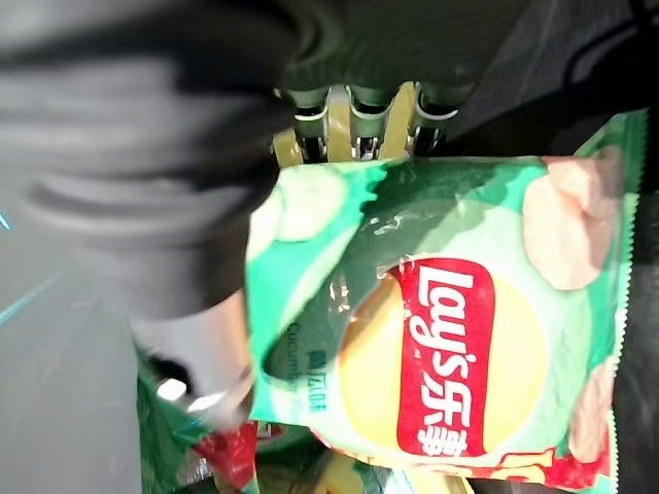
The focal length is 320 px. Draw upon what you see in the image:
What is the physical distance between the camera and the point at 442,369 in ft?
0.349

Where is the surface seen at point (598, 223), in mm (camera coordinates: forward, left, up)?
(102, -89, 12)

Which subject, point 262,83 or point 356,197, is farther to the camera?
point 356,197

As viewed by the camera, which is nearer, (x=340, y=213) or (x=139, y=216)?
(x=139, y=216)

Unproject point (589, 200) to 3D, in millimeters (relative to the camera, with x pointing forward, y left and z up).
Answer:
(103, -87, 20)

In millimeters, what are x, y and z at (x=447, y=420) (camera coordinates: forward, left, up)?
(107, -44, -52)

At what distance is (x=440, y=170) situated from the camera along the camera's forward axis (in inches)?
4.34

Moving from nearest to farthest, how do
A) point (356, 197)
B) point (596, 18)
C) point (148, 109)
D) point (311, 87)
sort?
point (148, 109)
point (311, 87)
point (356, 197)
point (596, 18)

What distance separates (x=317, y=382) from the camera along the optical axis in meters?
0.113

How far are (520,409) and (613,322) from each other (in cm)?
4.0

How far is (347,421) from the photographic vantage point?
0.112 meters

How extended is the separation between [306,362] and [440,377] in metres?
0.044

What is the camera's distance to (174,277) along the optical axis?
0.062 metres

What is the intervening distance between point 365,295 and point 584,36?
190 mm

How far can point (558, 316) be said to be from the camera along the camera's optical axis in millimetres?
103

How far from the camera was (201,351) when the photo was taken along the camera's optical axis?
7.4cm

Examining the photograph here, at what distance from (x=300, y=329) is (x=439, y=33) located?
90mm

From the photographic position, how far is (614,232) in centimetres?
10.2

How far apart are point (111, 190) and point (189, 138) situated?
15mm

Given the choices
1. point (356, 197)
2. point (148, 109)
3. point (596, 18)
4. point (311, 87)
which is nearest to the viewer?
point (148, 109)

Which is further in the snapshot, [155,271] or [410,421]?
[410,421]

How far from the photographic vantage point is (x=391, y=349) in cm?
10.8
